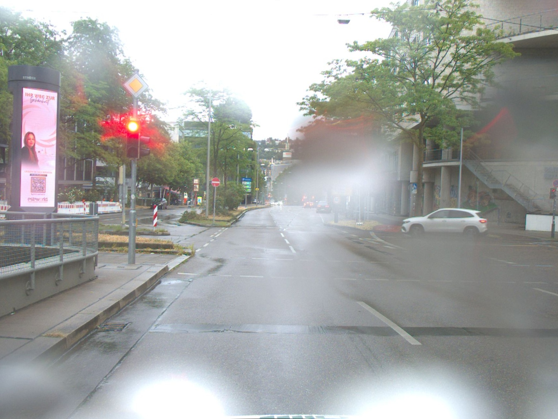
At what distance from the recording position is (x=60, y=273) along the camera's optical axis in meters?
8.42

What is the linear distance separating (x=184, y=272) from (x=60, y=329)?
6.20m

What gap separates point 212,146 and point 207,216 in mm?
10114

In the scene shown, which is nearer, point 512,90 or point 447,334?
point 447,334

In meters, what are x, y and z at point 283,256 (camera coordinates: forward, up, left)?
(17.08, -1.34, -0.13)

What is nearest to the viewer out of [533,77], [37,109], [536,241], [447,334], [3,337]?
[3,337]

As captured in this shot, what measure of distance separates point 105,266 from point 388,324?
658cm

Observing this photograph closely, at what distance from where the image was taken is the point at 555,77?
4177 cm

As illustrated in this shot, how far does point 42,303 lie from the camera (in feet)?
24.9

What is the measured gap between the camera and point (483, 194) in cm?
4380

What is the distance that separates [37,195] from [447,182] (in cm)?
3636

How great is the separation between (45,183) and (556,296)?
45.2 feet

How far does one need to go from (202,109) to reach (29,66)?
1243 inches

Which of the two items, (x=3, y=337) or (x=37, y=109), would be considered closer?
(x=3, y=337)

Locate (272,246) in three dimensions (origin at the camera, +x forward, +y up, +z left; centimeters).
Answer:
(2056, -130, 24)

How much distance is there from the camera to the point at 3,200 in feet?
143

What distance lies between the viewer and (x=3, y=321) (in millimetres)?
6446

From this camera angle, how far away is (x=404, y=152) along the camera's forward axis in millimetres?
66237

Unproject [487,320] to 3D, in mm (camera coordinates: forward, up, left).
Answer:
(7825, -1459, -2878)

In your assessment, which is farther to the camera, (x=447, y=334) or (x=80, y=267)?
(x=80, y=267)

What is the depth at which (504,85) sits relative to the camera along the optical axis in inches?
1665

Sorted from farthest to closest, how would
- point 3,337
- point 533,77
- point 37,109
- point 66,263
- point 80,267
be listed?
point 533,77 → point 37,109 → point 80,267 → point 66,263 → point 3,337

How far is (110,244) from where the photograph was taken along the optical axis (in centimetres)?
1682
